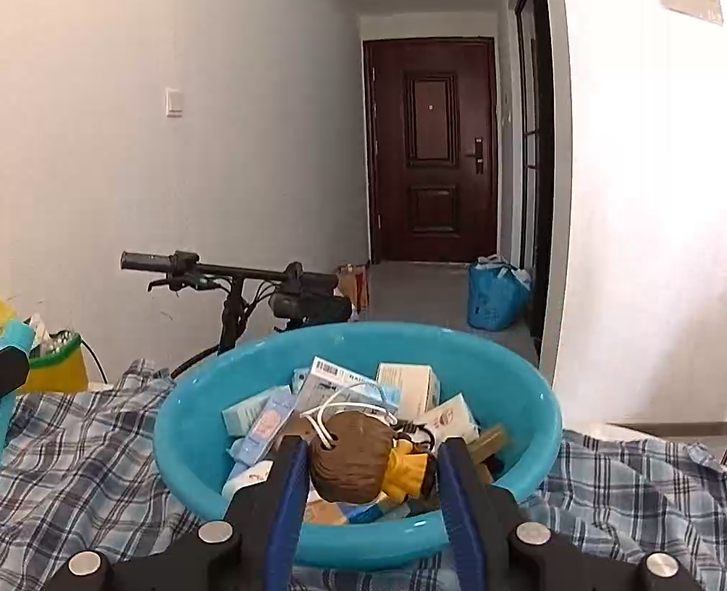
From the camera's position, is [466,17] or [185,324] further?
[466,17]

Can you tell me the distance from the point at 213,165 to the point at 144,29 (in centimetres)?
61.0

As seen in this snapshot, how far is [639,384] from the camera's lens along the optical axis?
4.819 feet

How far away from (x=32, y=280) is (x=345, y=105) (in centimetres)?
297.9

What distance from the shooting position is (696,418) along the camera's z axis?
1441 mm

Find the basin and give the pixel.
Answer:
(522, 430)

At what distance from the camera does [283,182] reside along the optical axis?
2242mm

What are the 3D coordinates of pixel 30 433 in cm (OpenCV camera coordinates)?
(-44.7, 17.3, 45.2)

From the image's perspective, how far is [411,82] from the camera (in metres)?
3.795

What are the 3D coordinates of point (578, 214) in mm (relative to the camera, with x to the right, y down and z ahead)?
(717, -284, 1353)

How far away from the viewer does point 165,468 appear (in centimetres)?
27.6

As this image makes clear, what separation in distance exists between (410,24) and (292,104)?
2.159 m

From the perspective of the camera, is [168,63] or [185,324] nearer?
[168,63]

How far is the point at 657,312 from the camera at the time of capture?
137.3 centimetres

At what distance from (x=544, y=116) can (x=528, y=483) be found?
7.831 ft

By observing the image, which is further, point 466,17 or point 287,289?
point 466,17

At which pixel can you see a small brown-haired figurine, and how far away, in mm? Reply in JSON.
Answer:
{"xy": [355, 455], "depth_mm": 111}

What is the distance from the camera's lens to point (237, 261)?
1.796m

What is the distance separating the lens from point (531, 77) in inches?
98.38
